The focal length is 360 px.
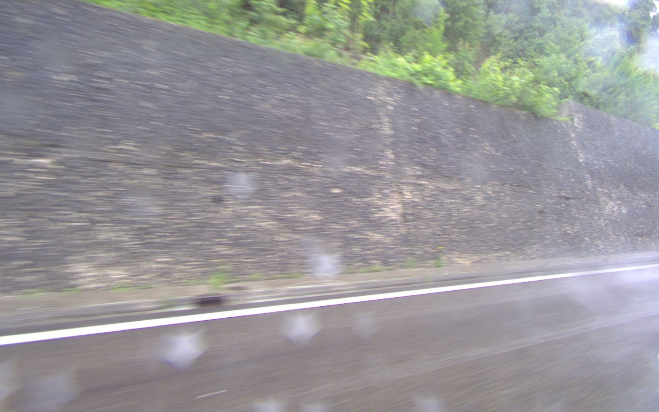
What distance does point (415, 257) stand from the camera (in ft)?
29.5

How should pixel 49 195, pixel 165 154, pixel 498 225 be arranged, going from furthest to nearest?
pixel 498 225 > pixel 165 154 > pixel 49 195

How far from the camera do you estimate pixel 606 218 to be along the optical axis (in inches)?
567

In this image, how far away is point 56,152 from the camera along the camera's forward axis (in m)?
5.95

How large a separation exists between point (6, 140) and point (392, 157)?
7809mm

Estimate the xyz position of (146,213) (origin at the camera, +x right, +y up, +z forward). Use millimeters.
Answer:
(-3184, -132, 6297)

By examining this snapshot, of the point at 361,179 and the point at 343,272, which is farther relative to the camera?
the point at 361,179

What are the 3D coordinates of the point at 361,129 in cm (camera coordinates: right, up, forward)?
(80, 186, 931)

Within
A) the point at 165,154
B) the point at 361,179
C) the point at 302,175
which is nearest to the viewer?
the point at 165,154

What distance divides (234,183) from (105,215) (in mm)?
2278

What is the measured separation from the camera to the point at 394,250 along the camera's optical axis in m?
8.73

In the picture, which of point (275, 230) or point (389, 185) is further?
point (389, 185)

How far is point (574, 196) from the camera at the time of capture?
13753mm

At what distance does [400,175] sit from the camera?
956 centimetres

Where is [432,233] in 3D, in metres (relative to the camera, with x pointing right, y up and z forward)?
(2.69, -0.70, 9.55)

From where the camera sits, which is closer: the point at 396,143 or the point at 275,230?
the point at 275,230

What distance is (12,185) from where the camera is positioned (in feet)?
18.2

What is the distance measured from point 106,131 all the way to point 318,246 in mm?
4479

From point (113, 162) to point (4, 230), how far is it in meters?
1.80

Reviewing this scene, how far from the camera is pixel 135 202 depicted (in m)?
6.28

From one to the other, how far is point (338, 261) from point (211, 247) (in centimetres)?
269

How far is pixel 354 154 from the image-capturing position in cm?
898

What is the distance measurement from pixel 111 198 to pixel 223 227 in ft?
6.37
